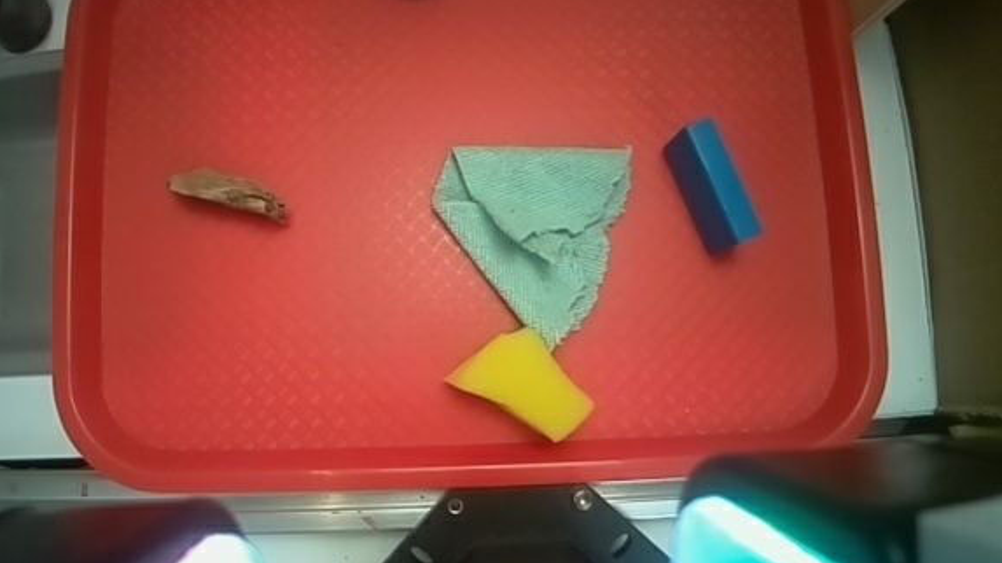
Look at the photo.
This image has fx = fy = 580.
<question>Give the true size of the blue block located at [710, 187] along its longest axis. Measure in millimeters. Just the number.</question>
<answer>59</answer>
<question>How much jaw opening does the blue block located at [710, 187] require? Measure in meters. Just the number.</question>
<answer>0.028</answer>
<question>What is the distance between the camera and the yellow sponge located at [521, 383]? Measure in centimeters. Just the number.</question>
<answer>26.0</answer>
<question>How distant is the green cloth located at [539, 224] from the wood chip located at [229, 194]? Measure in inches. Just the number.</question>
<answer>5.7</answer>
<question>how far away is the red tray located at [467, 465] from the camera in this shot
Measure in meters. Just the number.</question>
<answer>0.271</answer>
